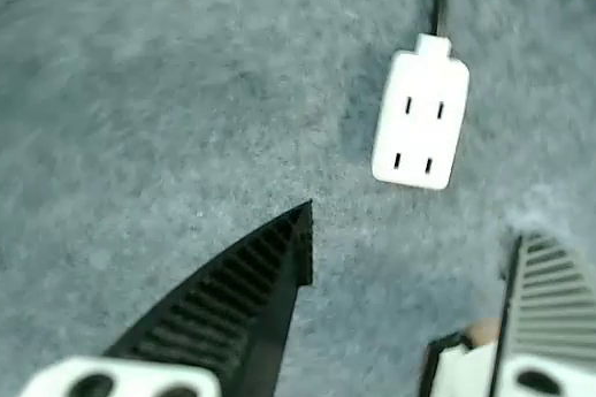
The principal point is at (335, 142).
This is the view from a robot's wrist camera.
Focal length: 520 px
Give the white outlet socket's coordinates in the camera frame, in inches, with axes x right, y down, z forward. (1.2, -0.3, 7.5)
